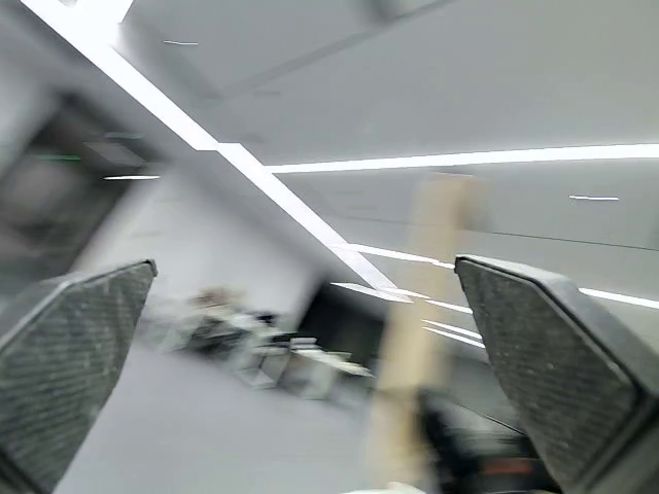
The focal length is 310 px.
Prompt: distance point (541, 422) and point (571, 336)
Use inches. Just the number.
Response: 1.0

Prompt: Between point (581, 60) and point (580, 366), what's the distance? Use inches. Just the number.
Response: 86.3

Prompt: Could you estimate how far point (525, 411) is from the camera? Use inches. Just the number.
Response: 3.0

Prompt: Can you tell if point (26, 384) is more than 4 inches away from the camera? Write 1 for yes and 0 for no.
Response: 0

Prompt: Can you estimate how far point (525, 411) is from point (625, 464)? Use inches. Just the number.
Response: 0.8

